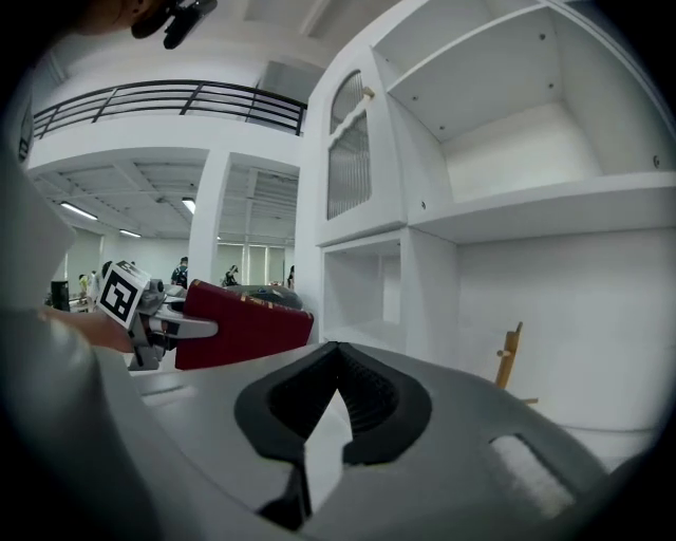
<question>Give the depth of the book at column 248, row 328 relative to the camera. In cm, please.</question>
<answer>21.2 cm</answer>
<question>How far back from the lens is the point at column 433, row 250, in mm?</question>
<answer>268 mm</answer>
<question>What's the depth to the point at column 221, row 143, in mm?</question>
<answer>1128 mm</answer>
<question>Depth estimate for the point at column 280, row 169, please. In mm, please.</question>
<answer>1601 mm</answer>
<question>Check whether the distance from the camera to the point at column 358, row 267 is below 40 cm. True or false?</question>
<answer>false</answer>
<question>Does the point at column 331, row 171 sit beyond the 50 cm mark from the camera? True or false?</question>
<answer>false</answer>
